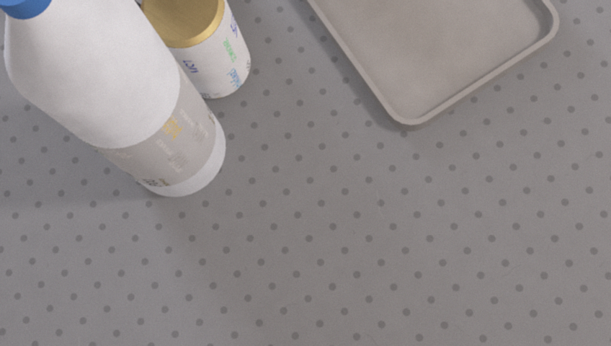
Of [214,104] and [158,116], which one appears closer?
[158,116]

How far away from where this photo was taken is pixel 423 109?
26.18 inches

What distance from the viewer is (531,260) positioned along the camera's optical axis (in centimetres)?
62.7

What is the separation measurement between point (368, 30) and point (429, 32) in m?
0.055

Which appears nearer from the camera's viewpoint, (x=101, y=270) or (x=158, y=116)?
(x=158, y=116)

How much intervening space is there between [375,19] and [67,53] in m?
0.342

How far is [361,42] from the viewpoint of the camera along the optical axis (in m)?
0.686

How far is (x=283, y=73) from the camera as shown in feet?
2.264

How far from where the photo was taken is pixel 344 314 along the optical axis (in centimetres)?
63.2

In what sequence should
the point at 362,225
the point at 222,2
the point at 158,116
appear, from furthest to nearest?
the point at 362,225 → the point at 222,2 → the point at 158,116

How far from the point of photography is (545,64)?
667 mm

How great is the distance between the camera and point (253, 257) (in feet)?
2.138

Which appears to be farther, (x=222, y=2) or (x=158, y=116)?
(x=222, y=2)

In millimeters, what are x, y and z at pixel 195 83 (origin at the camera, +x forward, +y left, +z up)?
(651, 94, 76)

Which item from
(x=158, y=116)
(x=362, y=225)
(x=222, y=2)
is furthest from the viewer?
(x=362, y=225)

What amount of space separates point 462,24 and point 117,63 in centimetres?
35.2

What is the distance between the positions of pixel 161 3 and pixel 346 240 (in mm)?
244

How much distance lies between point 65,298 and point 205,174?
0.534ft

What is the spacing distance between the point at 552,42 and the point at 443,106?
11.8 cm

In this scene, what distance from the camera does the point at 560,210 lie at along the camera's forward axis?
2.082 ft

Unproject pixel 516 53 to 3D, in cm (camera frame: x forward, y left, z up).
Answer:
(66.8, -18.5, 10.4)

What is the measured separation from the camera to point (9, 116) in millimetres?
708

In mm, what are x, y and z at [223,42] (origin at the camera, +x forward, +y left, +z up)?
(603, 64, 102)
